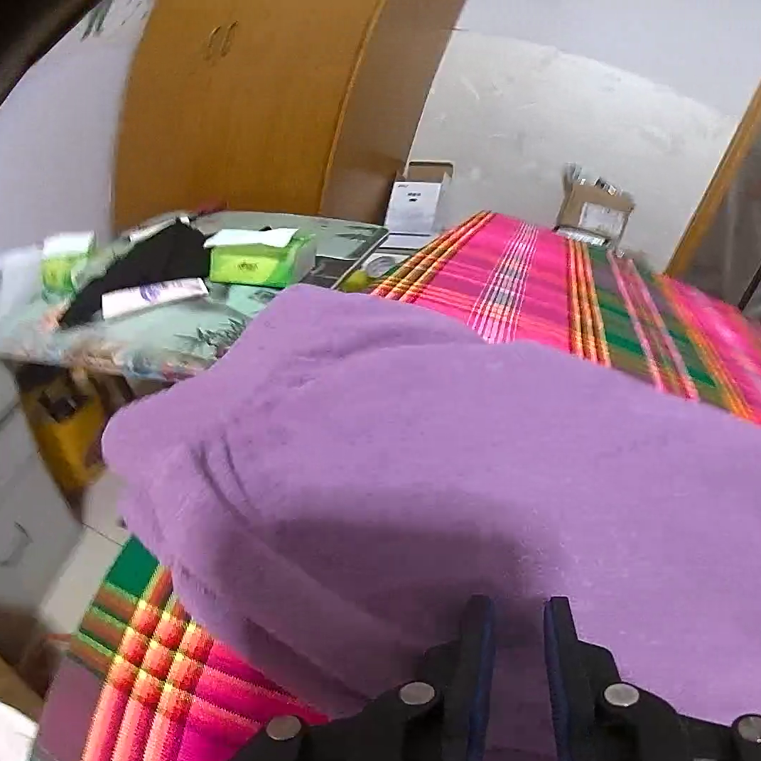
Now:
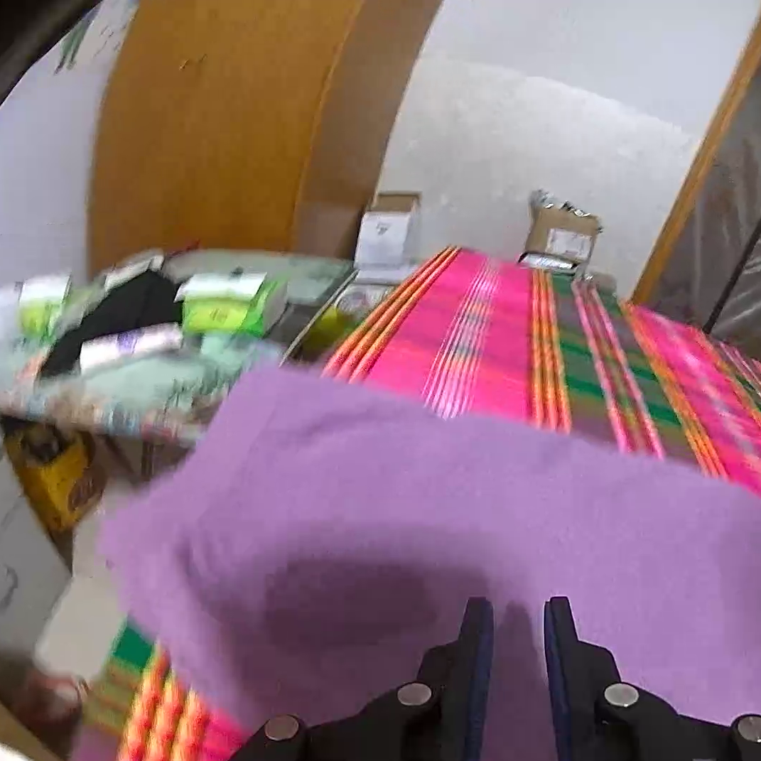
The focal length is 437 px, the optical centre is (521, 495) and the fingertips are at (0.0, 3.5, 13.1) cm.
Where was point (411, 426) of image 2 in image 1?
[455, 348]
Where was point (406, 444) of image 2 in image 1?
[447, 365]
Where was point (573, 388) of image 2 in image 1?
[614, 344]
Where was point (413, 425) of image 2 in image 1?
[456, 346]
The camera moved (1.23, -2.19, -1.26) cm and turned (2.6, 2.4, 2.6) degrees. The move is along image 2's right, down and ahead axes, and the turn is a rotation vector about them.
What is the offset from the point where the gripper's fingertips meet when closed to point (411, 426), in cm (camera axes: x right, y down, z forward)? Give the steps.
Match in image 1: (455, 348)
Lens distortion: too large to triangulate
Depth ≈ 19.0 cm
Right of the camera ≈ -4.9 cm
Down from the camera ≈ -3.1 cm
Offset = (right, down, depth) - fingertips = (-4.9, -3.1, 19.0) - (0.0, 3.5, 13.1) = (-4.9, -6.6, 5.9) cm
Would the fingertips close on that exact spot? no
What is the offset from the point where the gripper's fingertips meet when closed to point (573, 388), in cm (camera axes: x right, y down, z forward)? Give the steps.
Match in image 1: (614, 344)
Lens distortion: too large to triangulate
Depth ≈ 34.9 cm
Right of the camera ≈ 4.3 cm
Down from the camera ≈ -8.8 cm
Offset = (right, down, depth) - fingertips = (4.3, -8.8, 34.9) - (0.0, 3.5, 13.1) = (4.3, -12.3, 21.8) cm
Would the fingertips close on that exact spot? no
